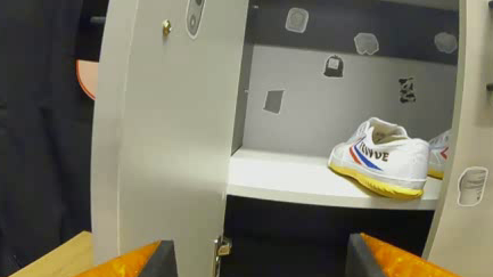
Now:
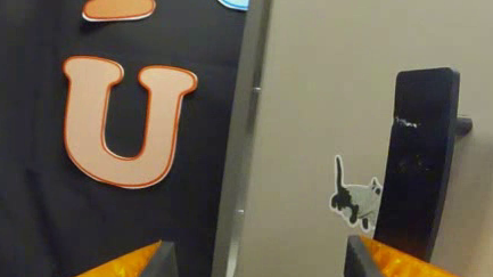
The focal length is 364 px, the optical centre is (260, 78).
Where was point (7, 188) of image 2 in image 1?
[21, 126]
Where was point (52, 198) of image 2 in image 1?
[64, 135]
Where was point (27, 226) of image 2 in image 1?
[40, 164]
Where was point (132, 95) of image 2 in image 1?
hidden
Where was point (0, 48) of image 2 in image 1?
out of view
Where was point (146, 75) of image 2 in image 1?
hidden
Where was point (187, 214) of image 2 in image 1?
hidden
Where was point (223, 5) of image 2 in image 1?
out of view
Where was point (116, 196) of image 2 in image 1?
hidden
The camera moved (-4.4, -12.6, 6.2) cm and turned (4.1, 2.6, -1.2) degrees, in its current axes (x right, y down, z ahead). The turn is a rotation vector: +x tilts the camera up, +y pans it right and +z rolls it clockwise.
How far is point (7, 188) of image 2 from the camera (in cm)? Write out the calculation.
Same point in image 1: (21, 126)
Lens distortion: too large to triangulate
Estimated depth: about 73.3 cm
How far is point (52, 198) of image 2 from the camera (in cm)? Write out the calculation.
Same point in image 1: (64, 135)
Lens distortion: too large to triangulate
Estimated depth: about 79.5 cm
